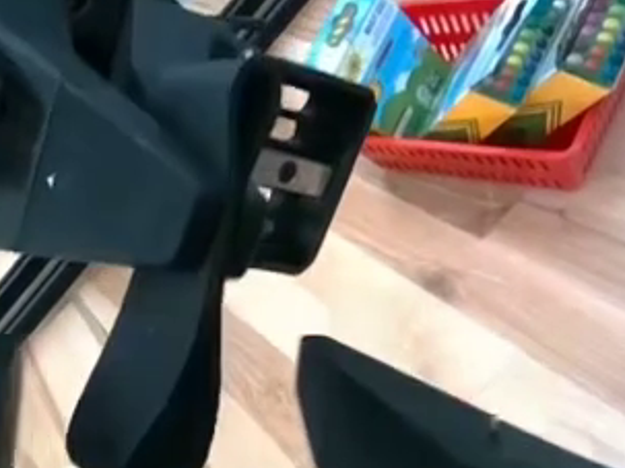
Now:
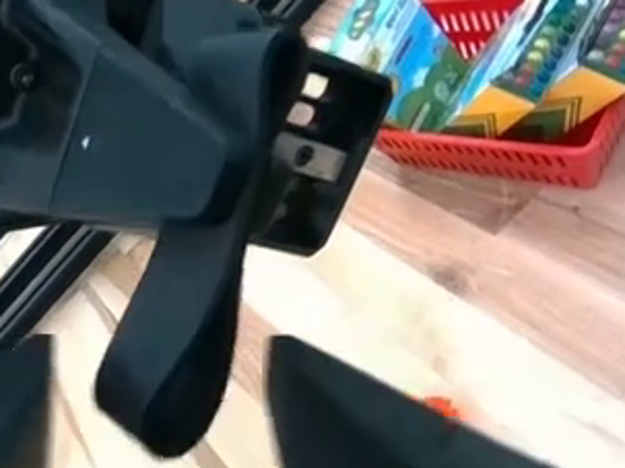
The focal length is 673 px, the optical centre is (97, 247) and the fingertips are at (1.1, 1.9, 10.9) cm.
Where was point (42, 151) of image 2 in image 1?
[8, 188]
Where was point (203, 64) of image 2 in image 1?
[171, 94]
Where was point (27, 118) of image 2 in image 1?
out of view
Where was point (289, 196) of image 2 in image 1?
[275, 212]
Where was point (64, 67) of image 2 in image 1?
[27, 101]
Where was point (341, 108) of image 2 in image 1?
[322, 121]
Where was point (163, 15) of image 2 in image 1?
[132, 38]
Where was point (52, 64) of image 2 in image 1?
[16, 97]
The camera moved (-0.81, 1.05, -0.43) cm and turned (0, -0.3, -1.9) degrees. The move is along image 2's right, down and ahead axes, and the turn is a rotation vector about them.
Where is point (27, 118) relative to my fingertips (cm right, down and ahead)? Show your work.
Same point in image 1: out of view, so can't triangulate
Estimated depth ≈ 13.2 cm
Right of the camera = (x - centre x) × depth / focal length = (27 - 97) × 13.2 / 673 = -1.4 cm
Down from the camera = (y - centre y) × depth / focal length = (118 - 247) × 13.2 / 673 = -2.5 cm
From the fingertips = (right, down, depth) - fingertips = (-1.4, -2.5, 13.2) - (1.1, 1.9, 10.9) = (-2.5, -4.4, 2.3) cm
Between the fingers? no
